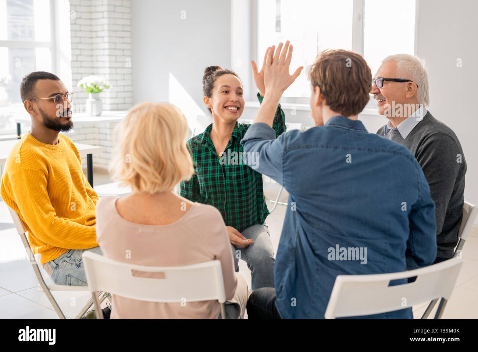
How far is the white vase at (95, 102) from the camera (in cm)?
635.5
